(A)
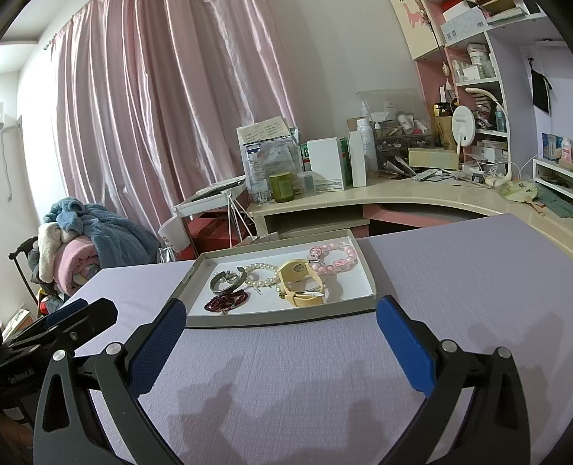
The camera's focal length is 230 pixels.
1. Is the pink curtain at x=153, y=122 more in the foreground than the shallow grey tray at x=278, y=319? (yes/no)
no
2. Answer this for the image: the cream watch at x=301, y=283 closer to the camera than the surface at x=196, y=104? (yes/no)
yes
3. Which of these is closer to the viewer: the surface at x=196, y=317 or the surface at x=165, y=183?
surface at x=196, y=317
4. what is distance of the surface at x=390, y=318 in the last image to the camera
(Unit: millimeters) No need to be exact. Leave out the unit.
89
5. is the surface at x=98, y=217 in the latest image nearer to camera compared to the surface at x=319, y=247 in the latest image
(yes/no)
no
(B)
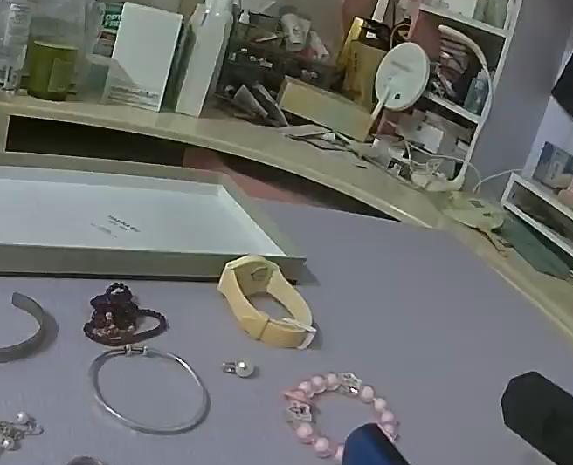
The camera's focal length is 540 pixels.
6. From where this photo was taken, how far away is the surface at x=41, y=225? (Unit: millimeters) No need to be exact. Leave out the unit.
424
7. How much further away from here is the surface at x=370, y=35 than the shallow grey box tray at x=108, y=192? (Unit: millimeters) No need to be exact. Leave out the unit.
814
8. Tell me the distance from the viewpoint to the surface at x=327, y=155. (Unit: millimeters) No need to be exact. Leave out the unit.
1085
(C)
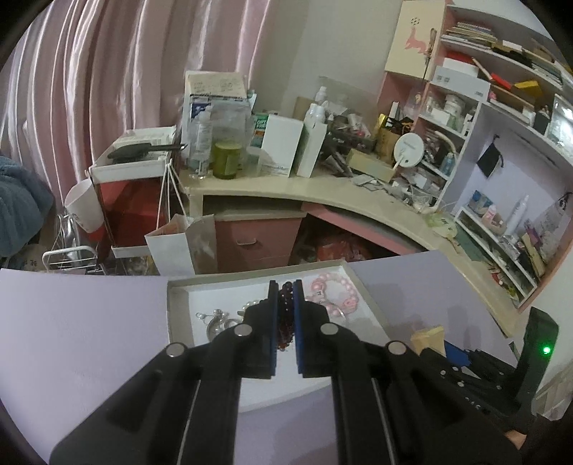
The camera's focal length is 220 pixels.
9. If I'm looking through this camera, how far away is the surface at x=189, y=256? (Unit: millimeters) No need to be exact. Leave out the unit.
521
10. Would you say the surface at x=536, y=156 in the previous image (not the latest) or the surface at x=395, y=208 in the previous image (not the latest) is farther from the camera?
surface at x=536, y=156 in the previous image (not the latest)
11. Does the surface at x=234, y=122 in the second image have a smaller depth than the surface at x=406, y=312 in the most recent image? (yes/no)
no
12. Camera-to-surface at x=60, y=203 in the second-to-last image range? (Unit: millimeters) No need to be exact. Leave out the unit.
471
